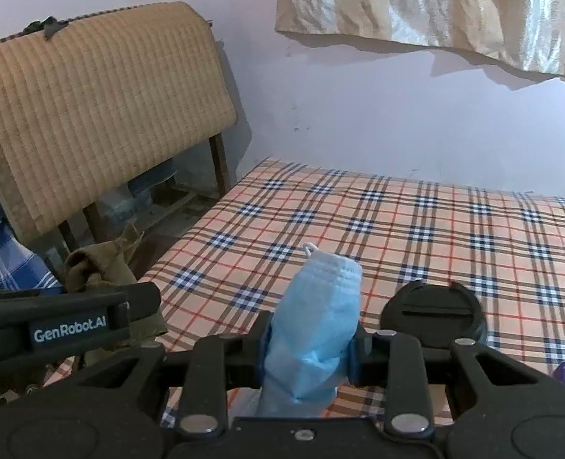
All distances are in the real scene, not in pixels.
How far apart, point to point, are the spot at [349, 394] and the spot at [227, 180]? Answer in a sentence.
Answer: I get 115.8 cm.
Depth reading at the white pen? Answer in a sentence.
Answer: No white pen in view, so I can't say.
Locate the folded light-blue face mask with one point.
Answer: [319, 320]
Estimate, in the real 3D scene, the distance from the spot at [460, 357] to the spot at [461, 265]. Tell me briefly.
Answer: Straight line: 40.8 cm.
